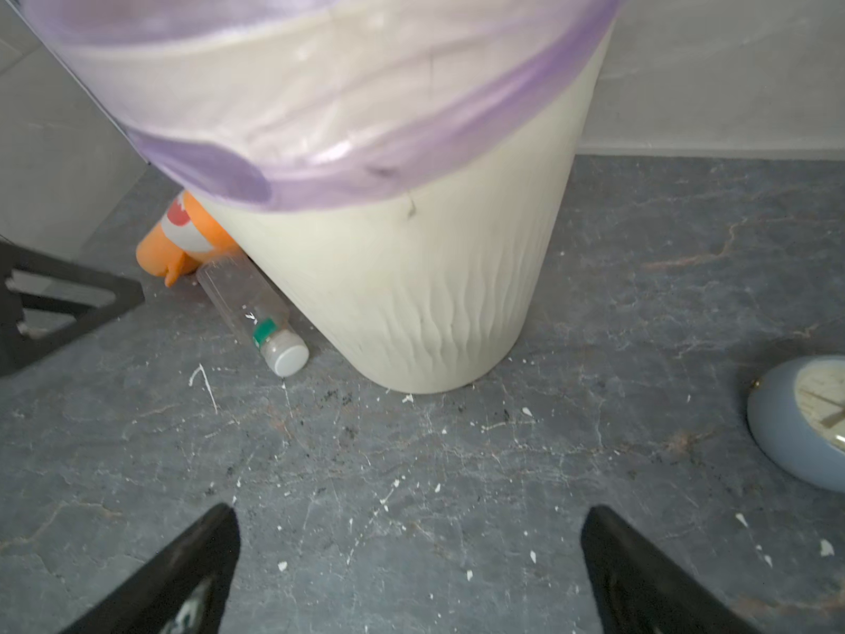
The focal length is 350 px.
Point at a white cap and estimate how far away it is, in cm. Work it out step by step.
Location: (284, 348)
Edge pixels: (273, 334), (297, 371)
Apparent size = √((297 − 273)² + (371 − 334)²) = 44 px
Real size ≈ 4.3 cm
Distance = focal length × real size ÷ apparent size = 350 × 4.3 ÷ 44 = 34.2 cm
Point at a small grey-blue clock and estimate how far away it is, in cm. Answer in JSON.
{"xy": [830, 430], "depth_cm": 23.4}
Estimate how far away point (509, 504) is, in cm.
29.0
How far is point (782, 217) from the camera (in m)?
0.37
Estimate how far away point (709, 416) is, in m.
0.29
